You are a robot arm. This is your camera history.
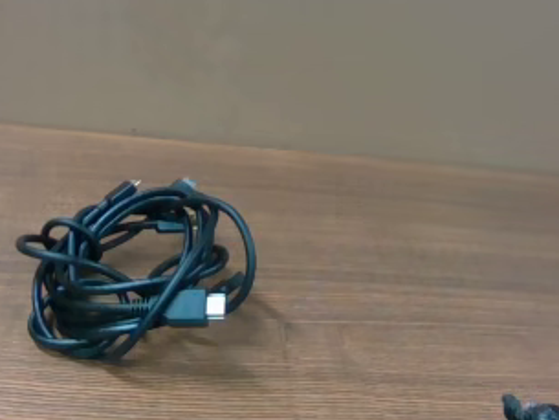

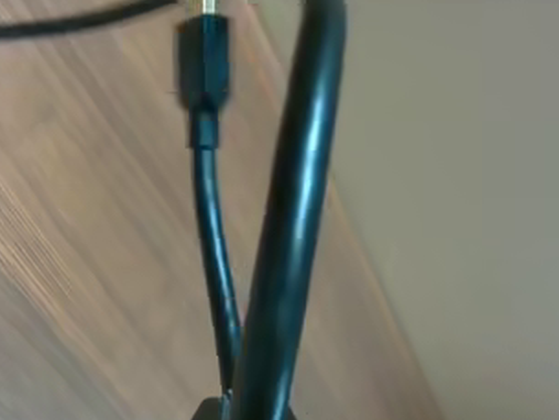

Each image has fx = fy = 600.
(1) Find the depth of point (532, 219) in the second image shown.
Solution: about 25 inches
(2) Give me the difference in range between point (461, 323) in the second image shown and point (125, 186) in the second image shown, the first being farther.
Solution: about 13 inches
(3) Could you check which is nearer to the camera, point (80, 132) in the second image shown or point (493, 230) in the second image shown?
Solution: point (80, 132) in the second image shown
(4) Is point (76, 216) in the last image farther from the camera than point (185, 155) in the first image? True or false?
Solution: false
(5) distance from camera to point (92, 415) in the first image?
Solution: about 12 inches
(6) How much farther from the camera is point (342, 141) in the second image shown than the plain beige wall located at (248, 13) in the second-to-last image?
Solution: 5 inches
